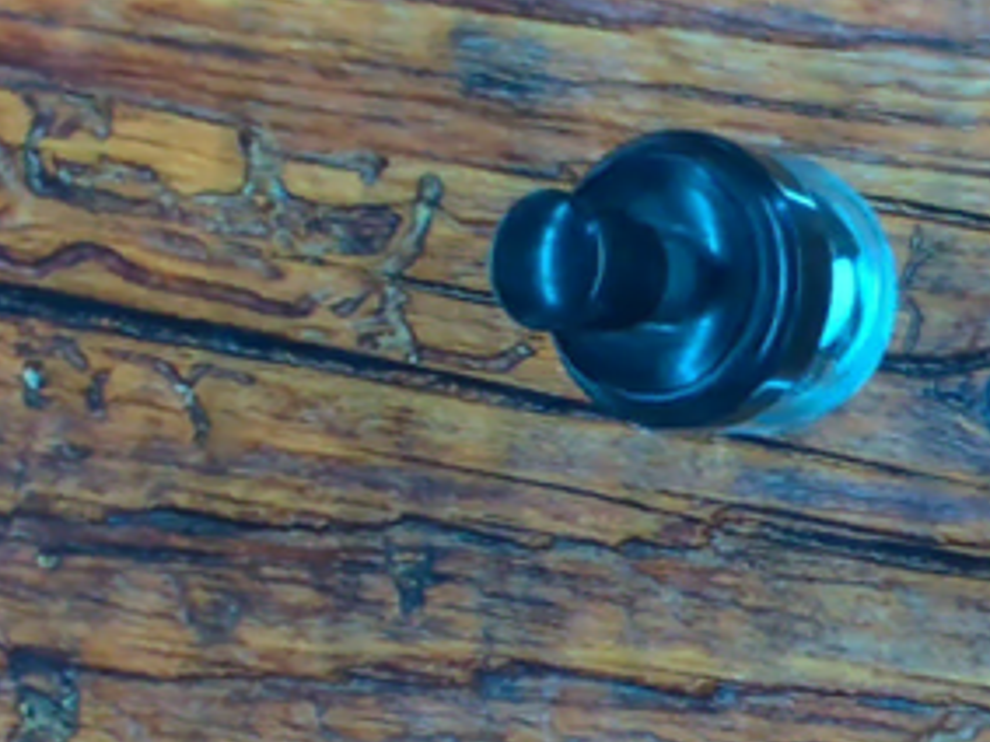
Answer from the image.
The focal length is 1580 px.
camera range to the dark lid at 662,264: 32.3 cm
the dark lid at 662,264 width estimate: 6.0 cm
